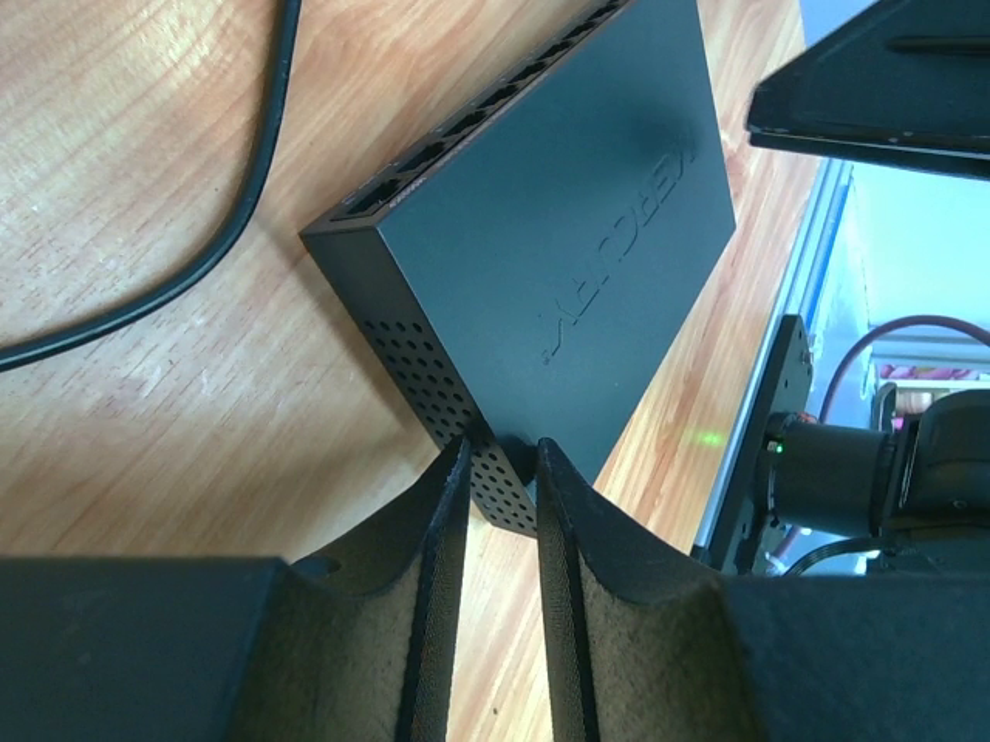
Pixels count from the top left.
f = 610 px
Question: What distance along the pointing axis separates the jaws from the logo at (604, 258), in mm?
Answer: 52

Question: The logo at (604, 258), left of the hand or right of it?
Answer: right

